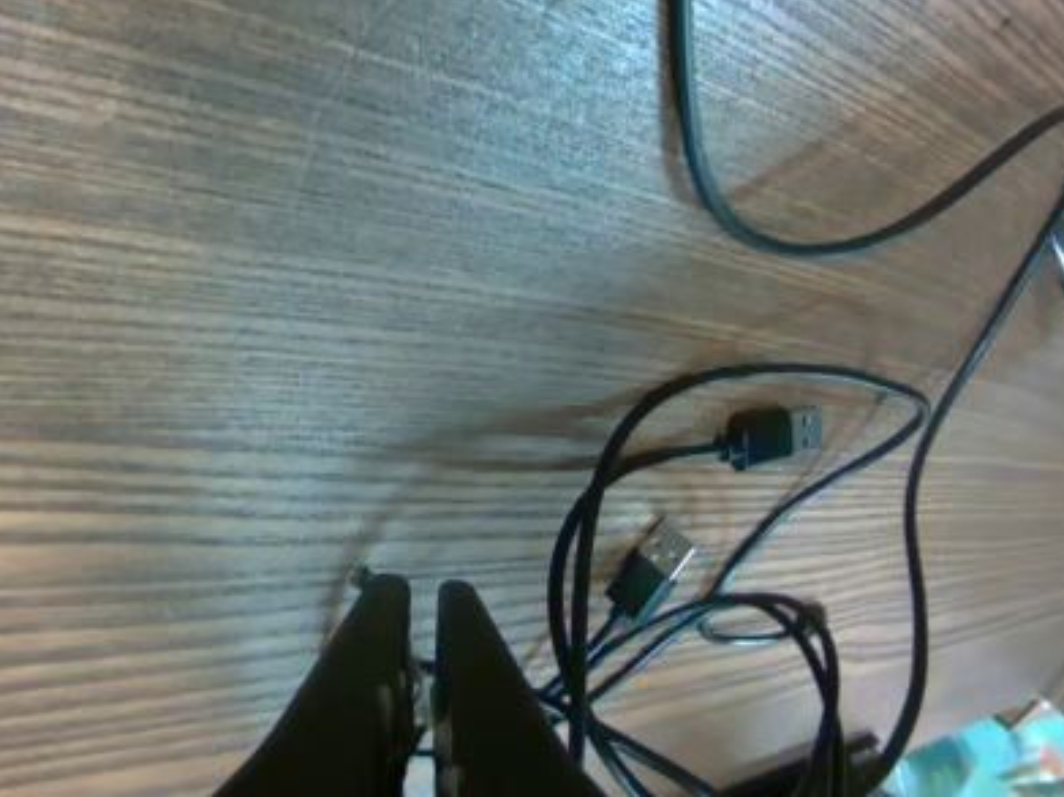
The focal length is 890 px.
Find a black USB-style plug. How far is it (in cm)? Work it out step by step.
Pixel: (657, 561)
Edges: (622, 612), (677, 531)
Span in the image = sqrt((677 - 622)^2 + (612 - 531)^2) = 98 px
Physical span ≈ 2.9 cm
Depth = focal length * physical span / span in the image = 890 * 2.9 / 98 = 26.3 cm
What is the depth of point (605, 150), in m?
0.16
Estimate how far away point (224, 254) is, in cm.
13.6
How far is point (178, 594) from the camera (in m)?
0.17
